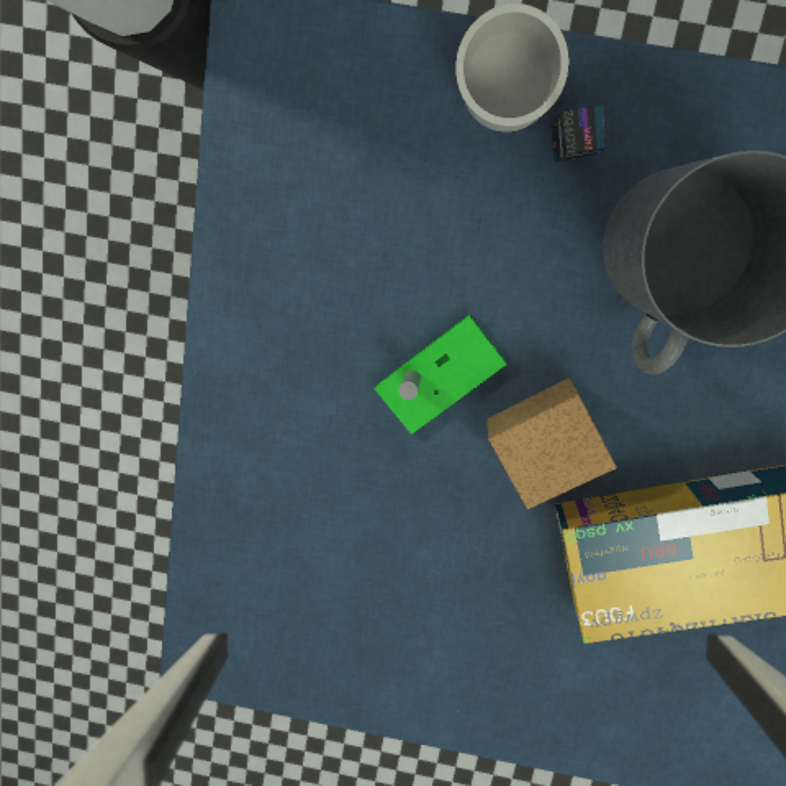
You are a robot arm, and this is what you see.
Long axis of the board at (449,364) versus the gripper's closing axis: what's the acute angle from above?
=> 38°
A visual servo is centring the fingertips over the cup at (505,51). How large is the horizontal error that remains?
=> 17.2 cm
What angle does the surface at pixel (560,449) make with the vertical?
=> 90°
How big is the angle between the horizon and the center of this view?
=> 74°
